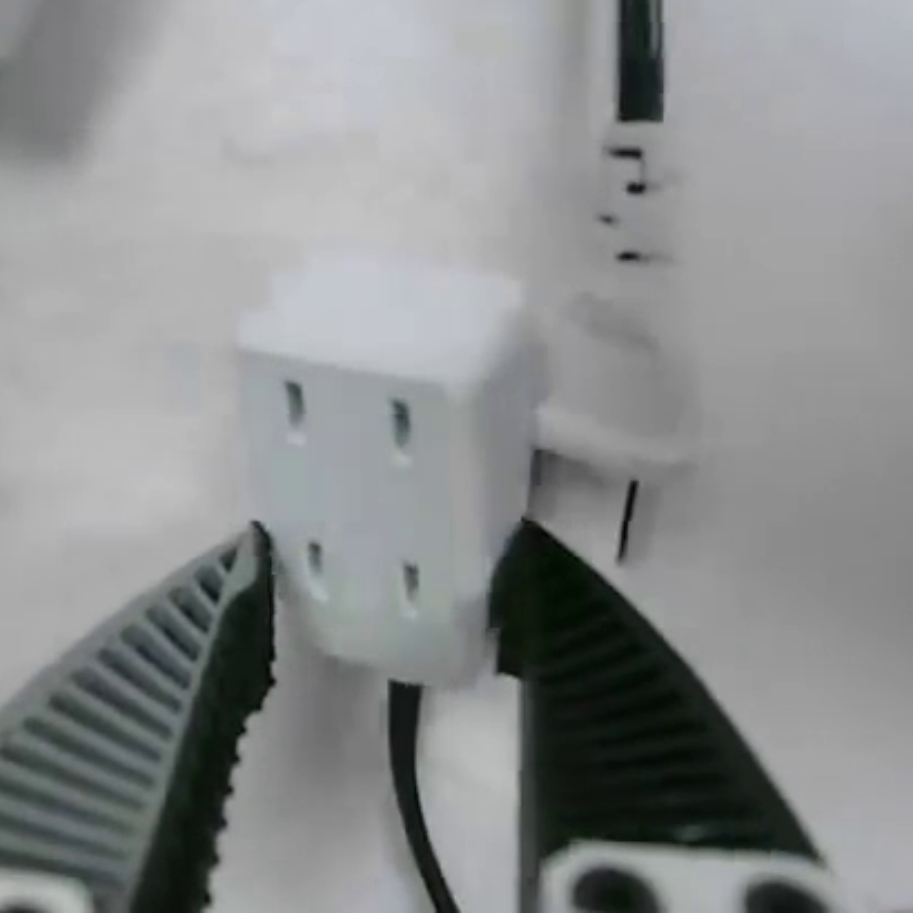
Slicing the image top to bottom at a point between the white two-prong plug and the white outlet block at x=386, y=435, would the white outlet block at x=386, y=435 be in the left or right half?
left
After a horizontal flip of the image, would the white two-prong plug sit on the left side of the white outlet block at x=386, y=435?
yes
